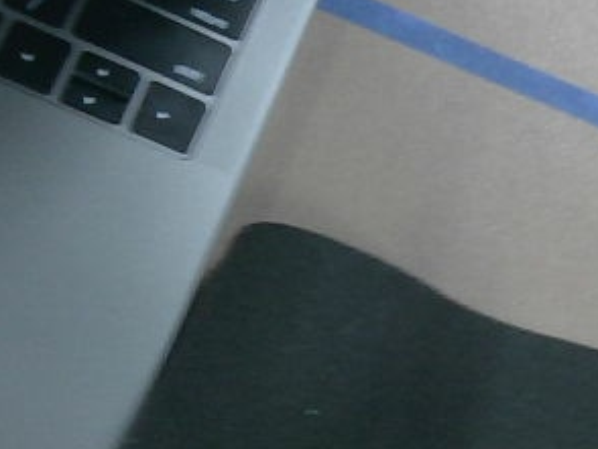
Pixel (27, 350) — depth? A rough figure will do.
I'd estimate 25 centimeters.
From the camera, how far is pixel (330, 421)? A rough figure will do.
Roughly 23 centimeters from the viewpoint.
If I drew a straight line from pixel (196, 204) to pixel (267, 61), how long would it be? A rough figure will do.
Looks like 5 centimeters.
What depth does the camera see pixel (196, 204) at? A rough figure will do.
The depth is 26 centimeters.
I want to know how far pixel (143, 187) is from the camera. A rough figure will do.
Estimated at 26 centimeters.
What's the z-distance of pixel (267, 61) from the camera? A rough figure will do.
I'd estimate 28 centimeters.
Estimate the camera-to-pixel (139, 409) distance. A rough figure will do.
Close to 25 centimeters.
